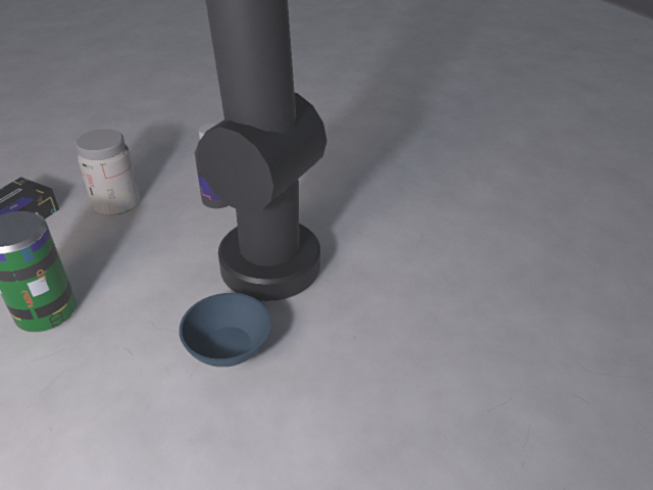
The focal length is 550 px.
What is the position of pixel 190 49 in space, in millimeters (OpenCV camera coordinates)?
(-310, -443, 1246)

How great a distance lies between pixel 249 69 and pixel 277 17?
0.050 m

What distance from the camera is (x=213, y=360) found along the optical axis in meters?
0.534

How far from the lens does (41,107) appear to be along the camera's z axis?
101.1 cm

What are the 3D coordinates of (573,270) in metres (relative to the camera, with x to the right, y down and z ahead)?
(0.313, 0.032, 0.701)

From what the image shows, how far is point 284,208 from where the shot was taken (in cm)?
59.6

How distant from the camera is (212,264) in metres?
0.692

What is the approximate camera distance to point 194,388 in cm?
55.0

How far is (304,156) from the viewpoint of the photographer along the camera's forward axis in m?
0.567

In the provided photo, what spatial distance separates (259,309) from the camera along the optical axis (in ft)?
1.953

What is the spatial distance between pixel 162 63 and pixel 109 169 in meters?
0.552

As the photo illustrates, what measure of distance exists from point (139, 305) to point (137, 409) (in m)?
0.142

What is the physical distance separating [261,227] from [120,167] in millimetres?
249

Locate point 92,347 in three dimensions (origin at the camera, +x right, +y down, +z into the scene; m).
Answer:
(-0.251, 0.110, 0.587)

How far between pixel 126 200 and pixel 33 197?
118 millimetres

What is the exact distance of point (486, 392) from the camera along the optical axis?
55.6 centimetres

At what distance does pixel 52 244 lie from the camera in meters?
0.567

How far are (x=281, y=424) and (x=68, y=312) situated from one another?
0.903 feet
